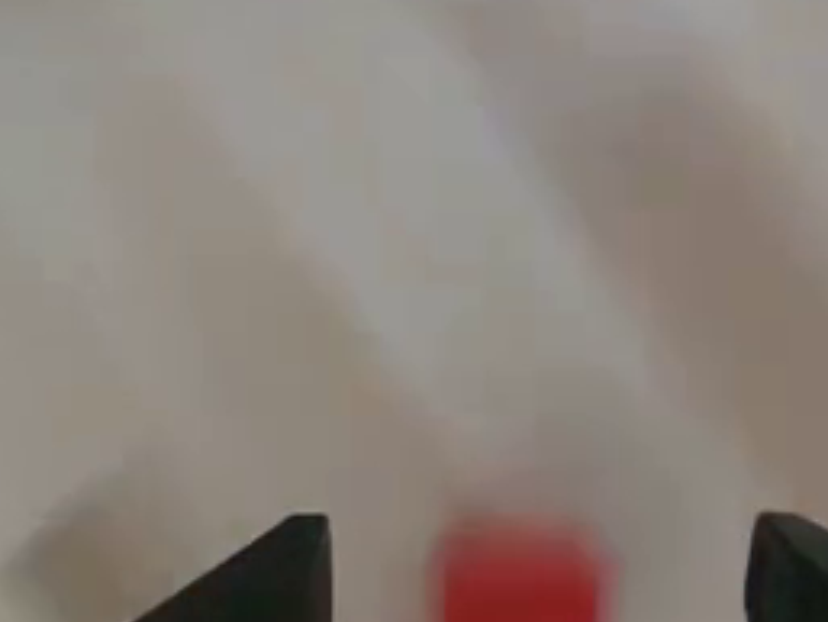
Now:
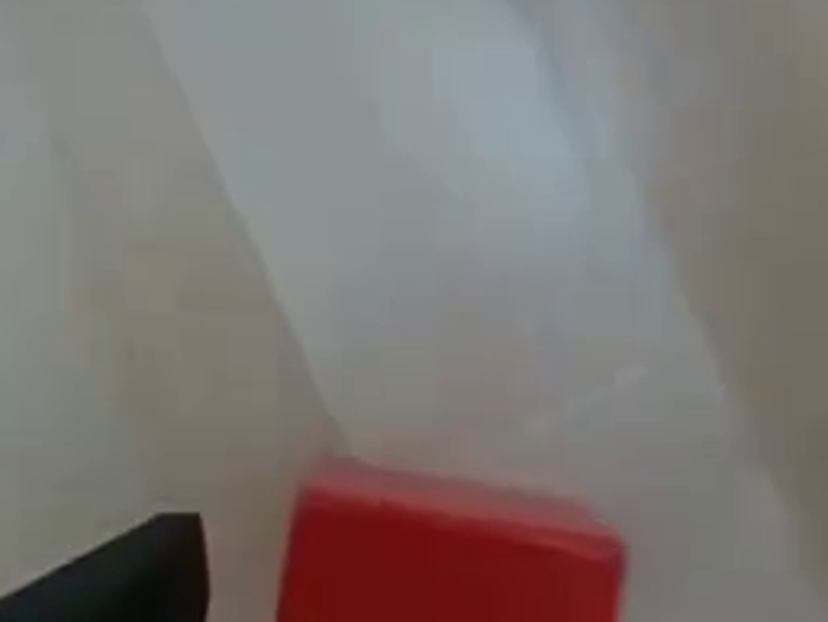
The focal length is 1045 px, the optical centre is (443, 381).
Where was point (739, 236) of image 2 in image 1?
[499, 12]
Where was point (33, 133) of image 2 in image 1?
[47, 35]
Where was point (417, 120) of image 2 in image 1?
out of view
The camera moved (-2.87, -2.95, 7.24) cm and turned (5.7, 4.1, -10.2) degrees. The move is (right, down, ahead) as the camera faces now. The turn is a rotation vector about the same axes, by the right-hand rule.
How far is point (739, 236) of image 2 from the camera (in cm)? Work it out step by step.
Match in image 1: (499, 12)
Lens distortion: small
With the camera's turn undone = (499, 12) rotated by (-5.7, -4.1, 10.2) degrees = (477, 134)
Disparity in x = 477 - 739 = -262 px
Pixels from centre = 477 - 443 = 34 px
Depth = (focal length * move right - pixels from centre * move ahead) / disparity = (1045 * (-2.87) - 34 * 7.24) / (-262) = (-2999.15 - 246.16) / (-262) = -3245.31 / (-262) = 12.4 cm
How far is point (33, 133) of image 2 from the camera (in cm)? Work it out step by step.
Match in image 1: (47, 35)
Lens distortion: small
With the camera's turn undone = (47, 35) rotated by (-5.7, -4.1, 10.2) degrees = (32, 69)
Disparity in y = 69 - 133 = -64 px
Pixels from centre = 69 - 381 = -312 px
Depth = (focal length * move down - pixels from centre * move ahead) / disparity = (1045 * (-2.95) - (-312) * 7.24) / (-64) = (-3082.75 - (-2258.88)) / (-64) = -823.87 / (-64) = 12.9 cm
